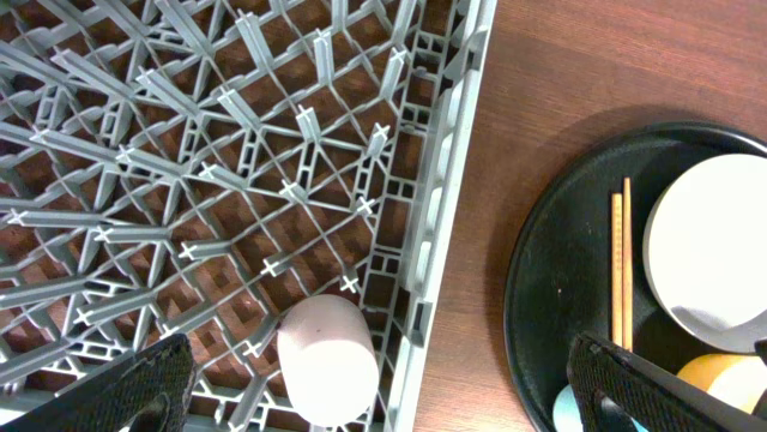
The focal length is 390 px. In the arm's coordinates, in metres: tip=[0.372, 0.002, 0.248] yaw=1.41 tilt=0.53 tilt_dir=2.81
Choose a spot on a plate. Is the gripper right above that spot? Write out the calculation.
Plate: at (557, 283)
Spot straight below the gripper: (355, 274)
Error right in the image ~ 0.191 m
Error up in the image ~ -0.011 m
Image right, in the arm's axes = (cos(yaw), sin(yaw)) = (cos(1.41), sin(1.41)) = (0.160, 0.987)
Image up, in the arm's axes = (-sin(yaw), cos(yaw)) = (-0.987, 0.160)
Move = error right * image right + error up * image up = 0.191 * (0.160, 0.987) + (-0.011) * (-0.987, 0.160) = (0.041, 0.187) m
Target = tip + move = (0.372, 0.002) + (0.041, 0.187) = (0.413, 0.189) m
Distance to move = sqrt(0.041**2 + 0.187**2) = 0.191 m
Lined up (within 0.02 m)? 0.191 >= 0.02, so no
